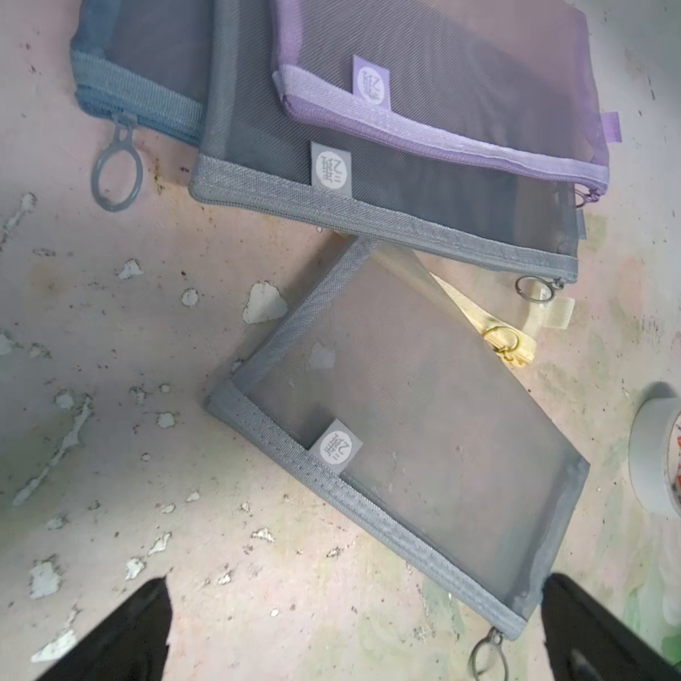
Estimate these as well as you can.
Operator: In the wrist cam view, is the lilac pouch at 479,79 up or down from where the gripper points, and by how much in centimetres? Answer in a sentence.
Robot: To bring the jaws onto the lilac pouch at 479,79 vertically in the wrist view, the gripper should travel 12.7 cm up.
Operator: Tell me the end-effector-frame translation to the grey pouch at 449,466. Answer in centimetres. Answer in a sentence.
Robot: It's 5.4 cm to the right, 6.1 cm down and 11.0 cm forward in the gripper's frame.
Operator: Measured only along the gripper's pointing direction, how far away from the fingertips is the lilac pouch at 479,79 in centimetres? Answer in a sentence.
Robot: The remaining forward travel before the fingers are even with the lilac pouch at 479,79 is 20.8 cm.
